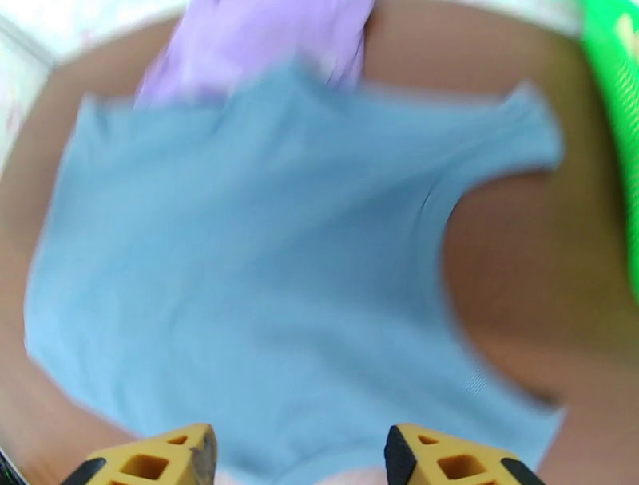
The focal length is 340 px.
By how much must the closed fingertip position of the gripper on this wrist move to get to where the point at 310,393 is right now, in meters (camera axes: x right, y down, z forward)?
(-0.004, 0.032, 0.109)

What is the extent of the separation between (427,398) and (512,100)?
22.6 centimetres

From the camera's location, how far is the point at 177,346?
8.78 inches

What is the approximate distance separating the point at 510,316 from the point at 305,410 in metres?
0.143

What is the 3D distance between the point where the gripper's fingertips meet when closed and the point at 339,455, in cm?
12.3

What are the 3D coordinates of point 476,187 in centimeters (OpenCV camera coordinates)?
(11.0, -5.2, 20.2)

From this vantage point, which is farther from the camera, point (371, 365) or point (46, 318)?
point (46, 318)

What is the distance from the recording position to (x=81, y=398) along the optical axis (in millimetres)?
238

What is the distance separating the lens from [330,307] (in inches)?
8.13

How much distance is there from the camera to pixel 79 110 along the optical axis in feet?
1.039

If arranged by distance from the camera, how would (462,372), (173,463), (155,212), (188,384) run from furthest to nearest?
1. (155,212)
2. (188,384)
3. (462,372)
4. (173,463)

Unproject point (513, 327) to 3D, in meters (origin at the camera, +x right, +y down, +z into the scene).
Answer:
(0.127, 0.040, 0.181)

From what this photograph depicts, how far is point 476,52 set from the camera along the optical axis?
0.220m

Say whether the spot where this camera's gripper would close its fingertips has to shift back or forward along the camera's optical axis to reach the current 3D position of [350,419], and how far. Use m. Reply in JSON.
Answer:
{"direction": "forward", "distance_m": 0.102}

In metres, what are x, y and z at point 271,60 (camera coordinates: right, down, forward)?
(-0.031, -0.154, 0.218)

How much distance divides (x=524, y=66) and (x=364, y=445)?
330mm

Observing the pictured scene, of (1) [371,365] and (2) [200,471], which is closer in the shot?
(2) [200,471]

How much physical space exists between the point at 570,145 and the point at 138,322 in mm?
372

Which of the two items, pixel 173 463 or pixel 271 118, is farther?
pixel 271 118

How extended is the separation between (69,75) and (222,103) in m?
0.372

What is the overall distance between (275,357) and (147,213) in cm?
15.7

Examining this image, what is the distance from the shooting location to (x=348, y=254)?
0.688 feet

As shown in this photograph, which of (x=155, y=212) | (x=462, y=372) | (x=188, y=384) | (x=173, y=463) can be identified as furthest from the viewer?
(x=155, y=212)

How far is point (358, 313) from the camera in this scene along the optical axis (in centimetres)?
20.3

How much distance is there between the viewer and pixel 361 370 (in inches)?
7.72

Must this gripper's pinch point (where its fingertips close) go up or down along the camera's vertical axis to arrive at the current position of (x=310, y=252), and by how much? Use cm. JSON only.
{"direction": "up", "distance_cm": 5.6}

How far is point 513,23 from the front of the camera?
0.716ft
